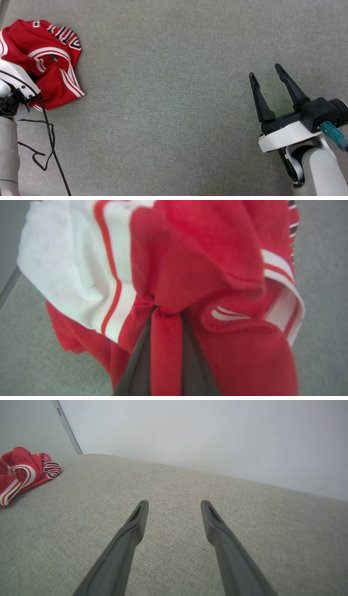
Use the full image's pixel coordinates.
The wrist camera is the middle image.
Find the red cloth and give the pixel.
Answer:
(217,268)

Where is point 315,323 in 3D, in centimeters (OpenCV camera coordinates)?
(15.1, 3.2, 13.2)

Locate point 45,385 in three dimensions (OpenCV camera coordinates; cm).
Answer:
(-13.1, 9.5, 12.8)

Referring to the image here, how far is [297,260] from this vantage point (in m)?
0.14

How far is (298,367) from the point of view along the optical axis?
0.12m

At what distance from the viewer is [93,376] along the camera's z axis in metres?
0.12

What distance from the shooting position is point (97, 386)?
0.12 m

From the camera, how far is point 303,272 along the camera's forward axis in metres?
0.14

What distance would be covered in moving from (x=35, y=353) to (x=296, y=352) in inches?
10.66

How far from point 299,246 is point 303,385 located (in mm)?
149

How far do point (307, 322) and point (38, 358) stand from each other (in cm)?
28.4

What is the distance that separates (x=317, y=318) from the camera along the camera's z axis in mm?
132

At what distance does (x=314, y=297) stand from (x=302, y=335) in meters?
0.04

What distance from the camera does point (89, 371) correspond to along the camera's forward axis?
0.13m

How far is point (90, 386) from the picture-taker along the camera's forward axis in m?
0.12
